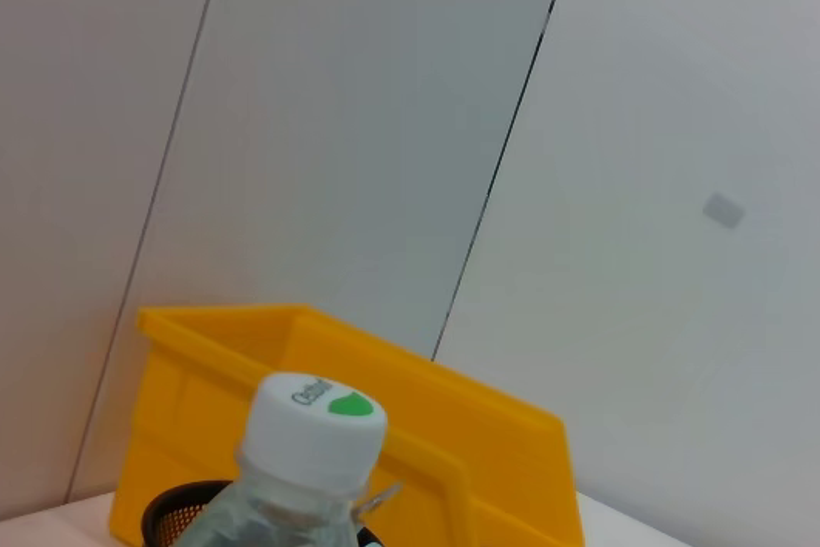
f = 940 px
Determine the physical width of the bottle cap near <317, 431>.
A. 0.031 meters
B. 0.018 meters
A
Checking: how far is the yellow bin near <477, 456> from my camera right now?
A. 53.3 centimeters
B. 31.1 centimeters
A
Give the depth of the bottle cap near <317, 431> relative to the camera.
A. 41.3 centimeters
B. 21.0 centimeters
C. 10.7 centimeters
B
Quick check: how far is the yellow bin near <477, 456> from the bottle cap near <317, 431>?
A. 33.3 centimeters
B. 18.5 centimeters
A
